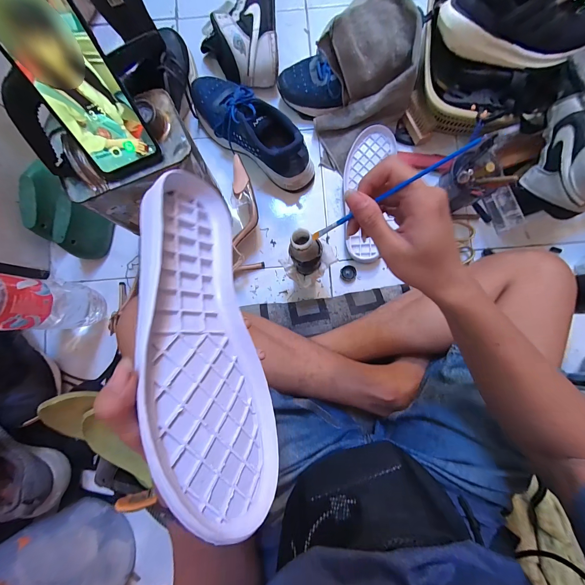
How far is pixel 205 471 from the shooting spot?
0.179 meters

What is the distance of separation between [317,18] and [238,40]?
224mm

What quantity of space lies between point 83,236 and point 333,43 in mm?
570

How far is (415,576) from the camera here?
0.807 ft

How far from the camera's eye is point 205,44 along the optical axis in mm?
569

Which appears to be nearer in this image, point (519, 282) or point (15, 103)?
point (15, 103)

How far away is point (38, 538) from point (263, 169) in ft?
2.538

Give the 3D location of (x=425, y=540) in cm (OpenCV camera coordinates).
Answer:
(12.9, 24.1, 25.7)

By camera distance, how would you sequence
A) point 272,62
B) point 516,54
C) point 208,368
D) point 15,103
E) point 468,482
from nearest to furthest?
point 208,368 < point 15,103 < point 468,482 < point 516,54 < point 272,62

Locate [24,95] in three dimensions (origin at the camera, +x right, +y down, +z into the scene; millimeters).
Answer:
(-272, -200, 268)

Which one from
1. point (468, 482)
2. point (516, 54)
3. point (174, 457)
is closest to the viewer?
point (174, 457)

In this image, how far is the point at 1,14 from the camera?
223mm

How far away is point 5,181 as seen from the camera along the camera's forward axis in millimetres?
485

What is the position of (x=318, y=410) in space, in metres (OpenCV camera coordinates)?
(0.043, 0.195, 0.435)

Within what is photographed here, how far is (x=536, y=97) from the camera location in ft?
1.489

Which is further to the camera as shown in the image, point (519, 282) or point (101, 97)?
point (519, 282)

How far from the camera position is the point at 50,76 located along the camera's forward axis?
10.14 inches

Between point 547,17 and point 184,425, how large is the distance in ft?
2.424

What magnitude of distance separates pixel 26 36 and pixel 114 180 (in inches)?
5.18

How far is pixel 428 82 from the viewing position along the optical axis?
48.8 cm

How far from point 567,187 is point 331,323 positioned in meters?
0.414

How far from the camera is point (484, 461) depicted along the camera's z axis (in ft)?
1.156

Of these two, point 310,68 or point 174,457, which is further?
point 310,68
